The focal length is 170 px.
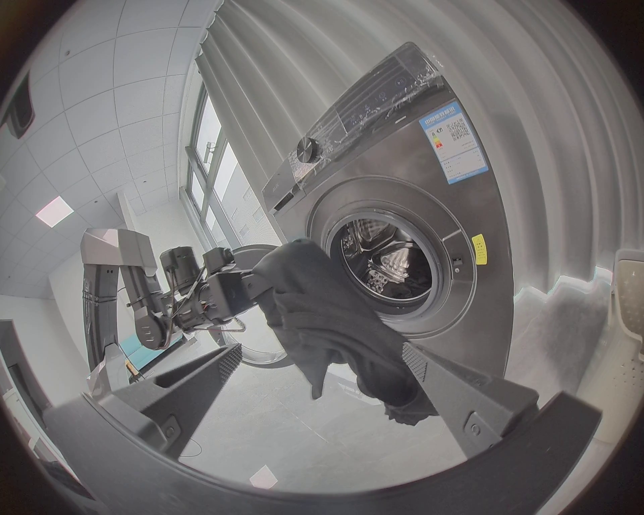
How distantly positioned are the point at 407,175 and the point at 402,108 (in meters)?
0.111

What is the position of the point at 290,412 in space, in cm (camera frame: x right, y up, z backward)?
(-14.1, -67.6, -59.3)

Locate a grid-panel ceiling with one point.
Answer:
(114, 80)

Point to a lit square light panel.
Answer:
(54, 211)

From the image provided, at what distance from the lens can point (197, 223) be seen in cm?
322.3

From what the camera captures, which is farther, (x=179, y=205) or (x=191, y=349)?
(x=179, y=205)

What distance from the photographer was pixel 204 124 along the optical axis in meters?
1.703

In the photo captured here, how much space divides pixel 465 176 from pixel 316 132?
0.296 metres

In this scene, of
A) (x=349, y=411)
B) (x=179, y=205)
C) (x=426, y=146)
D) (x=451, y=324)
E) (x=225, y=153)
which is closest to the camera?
(x=426, y=146)

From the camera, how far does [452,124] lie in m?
0.173

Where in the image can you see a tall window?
[209,138]

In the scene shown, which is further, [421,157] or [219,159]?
[219,159]

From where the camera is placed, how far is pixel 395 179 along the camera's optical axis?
27.9 cm

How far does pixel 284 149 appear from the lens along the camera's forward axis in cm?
88.6

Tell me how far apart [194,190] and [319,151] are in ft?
12.678

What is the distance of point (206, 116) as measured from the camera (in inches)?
63.05

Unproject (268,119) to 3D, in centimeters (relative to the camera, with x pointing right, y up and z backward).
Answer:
(-31.9, 80.9, -83.5)

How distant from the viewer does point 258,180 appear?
45.09 inches

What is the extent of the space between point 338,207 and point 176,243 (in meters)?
4.144

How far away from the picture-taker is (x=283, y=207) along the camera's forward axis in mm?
522
